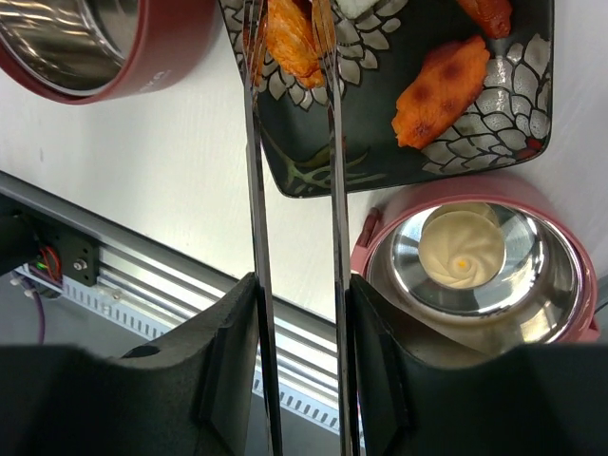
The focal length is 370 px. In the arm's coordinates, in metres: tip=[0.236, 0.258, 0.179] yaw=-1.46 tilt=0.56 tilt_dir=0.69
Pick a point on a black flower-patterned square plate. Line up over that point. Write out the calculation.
Black flower-patterned square plate: pixel (503, 130)
Going straight down, the gripper lands at: (368, 184)
Offset right in the image ≈ 0.084 m
Offset up in the image ≈ 0.042 m
Image right, in the arm's axes = (cos(yaw), sin(yaw)) = (cos(-1.46), sin(-1.46)) = (0.111, -0.994)
Image up, in the arm's axes = (-sin(yaw), cos(yaw)) = (0.994, 0.111)
Move = offset right × image right + offset up × image up = 0.084 × (0.111, -0.994) + 0.042 × (0.994, 0.111) = (0.051, -0.079) m
Goal = tip + move = (0.236, 0.258) + (0.051, -0.079) = (0.287, 0.179) m
Length of the move = √(0.051² + (-0.079)²) = 0.094 m
Lined up before the move (within 0.02 m)? 0.094 ≥ 0.02, so no
